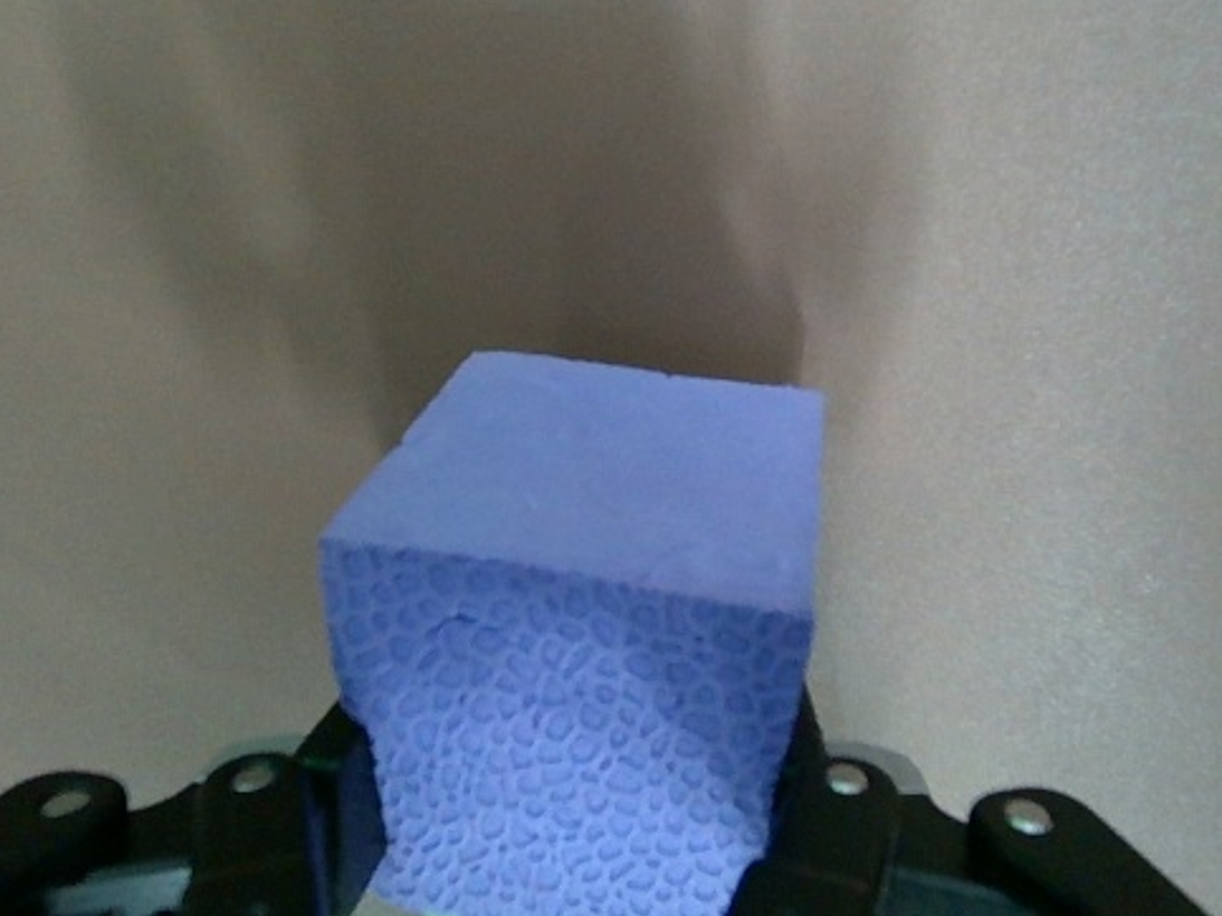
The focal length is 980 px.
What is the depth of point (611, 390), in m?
0.149
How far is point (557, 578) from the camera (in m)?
0.111
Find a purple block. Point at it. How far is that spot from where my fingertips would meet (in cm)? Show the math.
Where the fingertips would meet: at (586, 720), depth ≈ 16.4 cm
Purple block: at (570, 573), depth ≈ 11.0 cm
Ahead = object depth - fingertip depth = 11.0 - 16.4 = -5.4 cm
Right of the fingertips ≈ 0.2 cm
Down from the fingertips ≈ -3.7 cm
Straight-line distance = √(ahead² + right² + down²) = √((-5.4)² + 0.2² + (-3.7)²) = 6.5 cm
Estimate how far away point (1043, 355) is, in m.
0.163
